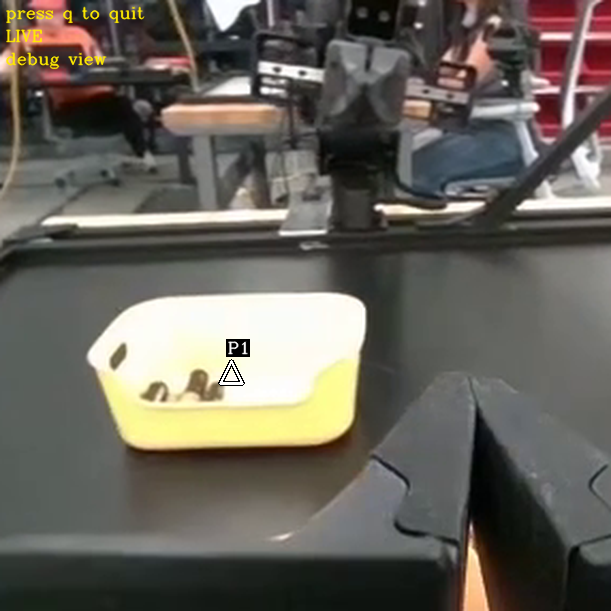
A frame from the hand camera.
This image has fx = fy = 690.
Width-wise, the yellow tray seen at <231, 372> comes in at 15.1 cm.
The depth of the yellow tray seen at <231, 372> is 48.1 cm.
